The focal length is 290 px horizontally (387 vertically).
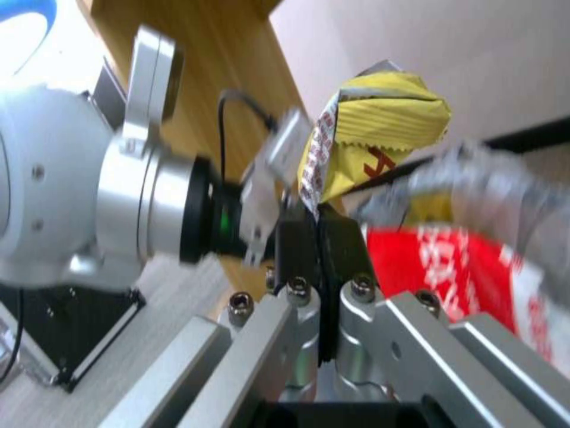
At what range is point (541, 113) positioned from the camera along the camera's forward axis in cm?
70.5

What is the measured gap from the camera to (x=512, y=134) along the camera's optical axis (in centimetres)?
75.5

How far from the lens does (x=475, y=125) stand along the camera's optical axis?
796 millimetres

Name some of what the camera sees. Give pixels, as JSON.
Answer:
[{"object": "red wrapper", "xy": [451, 268]}, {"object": "yellow wrapper", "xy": [380, 131]}]

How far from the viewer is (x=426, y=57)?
795 mm

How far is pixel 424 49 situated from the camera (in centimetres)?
79.0

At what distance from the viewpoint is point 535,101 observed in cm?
70.4

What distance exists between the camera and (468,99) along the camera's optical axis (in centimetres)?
78.1

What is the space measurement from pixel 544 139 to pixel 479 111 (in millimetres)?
152

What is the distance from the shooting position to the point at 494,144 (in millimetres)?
778

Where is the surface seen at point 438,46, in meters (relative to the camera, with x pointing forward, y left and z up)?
(0.768, -0.408, 0.329)

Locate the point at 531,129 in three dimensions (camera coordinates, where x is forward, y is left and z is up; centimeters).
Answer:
(72.8, -62.3, 15.6)
